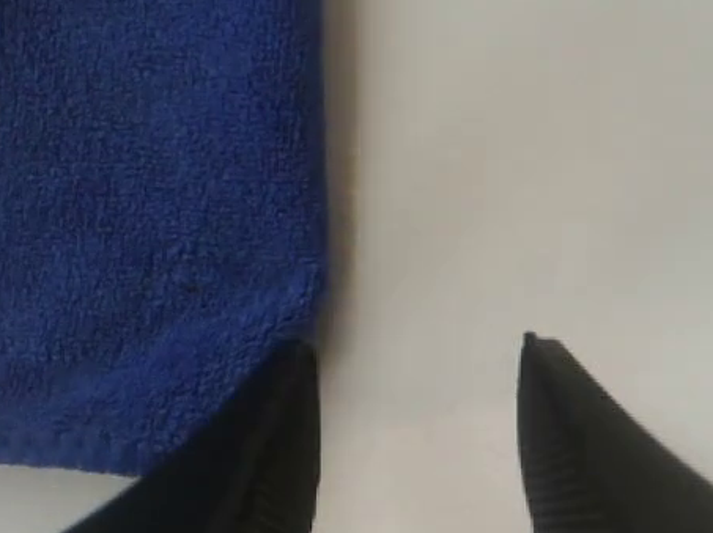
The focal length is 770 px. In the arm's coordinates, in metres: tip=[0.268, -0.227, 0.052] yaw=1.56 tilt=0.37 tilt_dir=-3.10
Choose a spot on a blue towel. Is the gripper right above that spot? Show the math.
Blue towel: pixel (114, 129)
Going straight down, the gripper lands at: (419, 335)
Gap right in the image ≈ -0.063 m
Gap up in the image ≈ 0.044 m
Image right, in the arm's axes = (cos(yaw), sin(yaw)) = (cos(1.56), sin(1.56)) = (0.011, 1.000)
Image up, in the arm's axes = (-sin(yaw), cos(yaw)) = (-1.000, 0.011)
Move = gap right · image right + gap up · image up = -0.063 · (0.011, 1.000) + 0.044 · (-1.000, 0.011) = (-0.045, -0.063) m
Target = tip + move = (0.268, -0.227) + (-0.045, -0.063) = (0.223, -0.290) m
Distance to move = √((-0.045)² + (-0.063)²) = 0.077 m
Lined up (within 0.02 m)? 0.077 ≥ 0.02, so no
